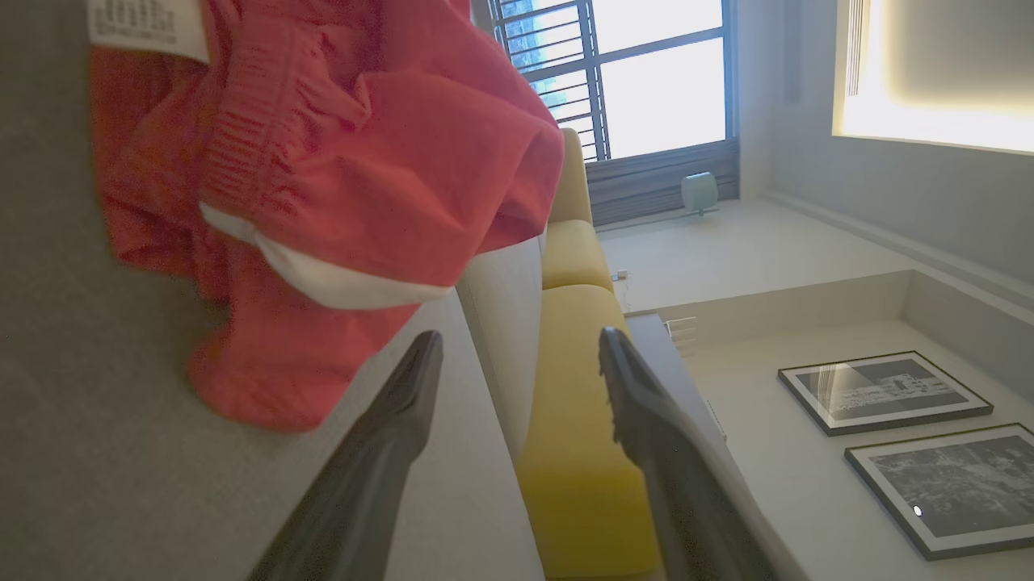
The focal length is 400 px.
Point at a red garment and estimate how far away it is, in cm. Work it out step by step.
Position in the image: (357, 140)
Endpoints: (150, 269), (507, 60)
Apparent size = √((507 − 150)² + (269 − 60)²) = 414 px
True size ≈ 15.7 cm
Distance from the camera = focal length × true size / apparent size = 400 × 15.7 / 414 = 15.2 cm
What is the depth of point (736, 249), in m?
2.303
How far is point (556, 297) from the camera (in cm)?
150.3
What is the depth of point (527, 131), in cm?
16.8
